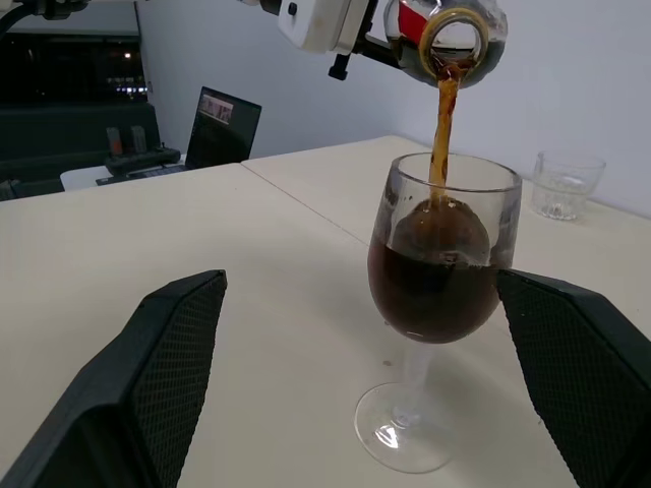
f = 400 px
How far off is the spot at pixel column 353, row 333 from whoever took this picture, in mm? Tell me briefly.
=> Looking through the camera, the spot at pixel column 353, row 333 is about 352 millimetres away.
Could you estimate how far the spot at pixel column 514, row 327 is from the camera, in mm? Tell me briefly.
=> From the lens, the spot at pixel column 514, row 327 is about 96 millimetres away.
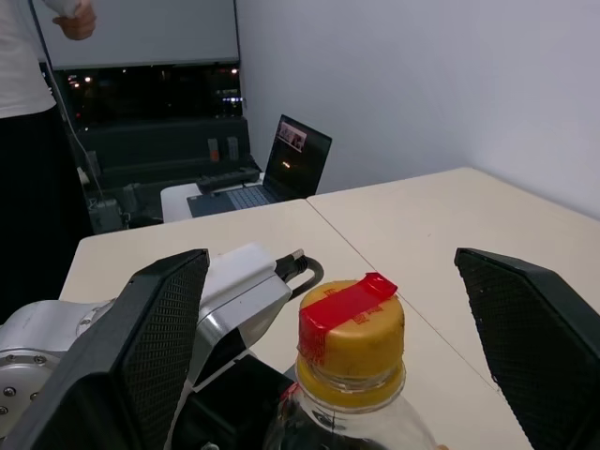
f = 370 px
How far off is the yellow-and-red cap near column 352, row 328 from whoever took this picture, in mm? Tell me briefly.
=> Looking through the camera, the yellow-and-red cap near column 352, row 328 is about 86 millimetres away.
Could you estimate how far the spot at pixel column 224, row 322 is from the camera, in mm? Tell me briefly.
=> From the lens, the spot at pixel column 224, row 322 is about 120 millimetres away.
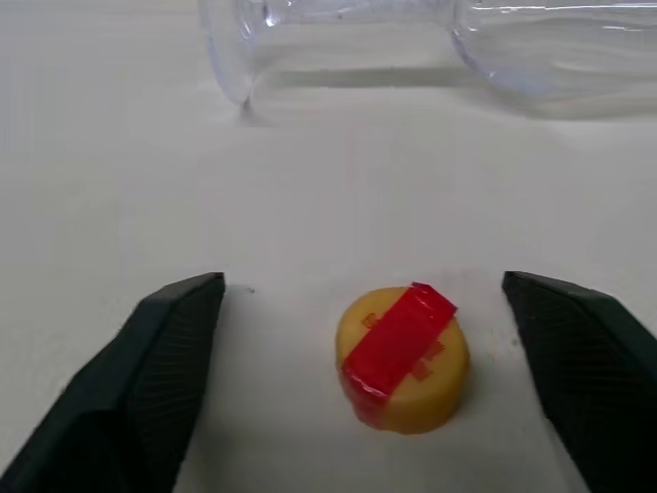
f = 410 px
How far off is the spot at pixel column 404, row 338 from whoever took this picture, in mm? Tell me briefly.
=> Looking through the camera, the spot at pixel column 404, row 338 is about 84 millimetres away.
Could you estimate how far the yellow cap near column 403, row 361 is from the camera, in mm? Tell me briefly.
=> From the lens, the yellow cap near column 403, row 361 is about 81 millimetres away.
